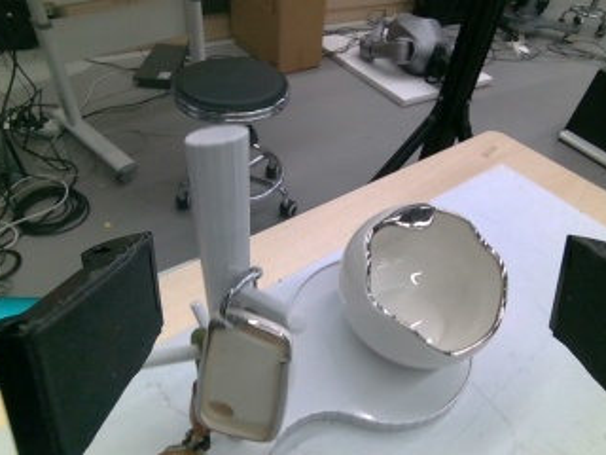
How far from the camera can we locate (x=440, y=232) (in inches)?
14.20

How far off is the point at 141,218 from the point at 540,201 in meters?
1.190

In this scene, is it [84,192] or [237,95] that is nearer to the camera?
[237,95]

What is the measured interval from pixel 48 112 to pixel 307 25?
129.6 cm

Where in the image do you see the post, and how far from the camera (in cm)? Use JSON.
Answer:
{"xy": [218, 207], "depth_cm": 13.3}

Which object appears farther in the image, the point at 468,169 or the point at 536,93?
the point at 536,93

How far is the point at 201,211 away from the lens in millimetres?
135

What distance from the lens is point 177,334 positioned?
0.364 m

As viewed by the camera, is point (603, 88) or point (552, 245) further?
point (603, 88)

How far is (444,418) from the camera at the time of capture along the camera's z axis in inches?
12.87

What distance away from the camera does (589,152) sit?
183.1cm

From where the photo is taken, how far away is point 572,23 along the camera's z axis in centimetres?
312.2

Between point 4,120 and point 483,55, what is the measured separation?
1747mm

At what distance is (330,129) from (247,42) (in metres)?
0.919

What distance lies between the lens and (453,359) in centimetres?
29.6

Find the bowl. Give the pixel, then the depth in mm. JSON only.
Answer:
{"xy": [423, 285], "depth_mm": 375}

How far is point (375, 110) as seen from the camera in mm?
2023

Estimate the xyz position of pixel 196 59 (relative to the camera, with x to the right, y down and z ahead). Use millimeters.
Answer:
(-456, -716, 1754)

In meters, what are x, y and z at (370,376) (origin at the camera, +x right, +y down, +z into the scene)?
(0.055, 0.122, 0.334)
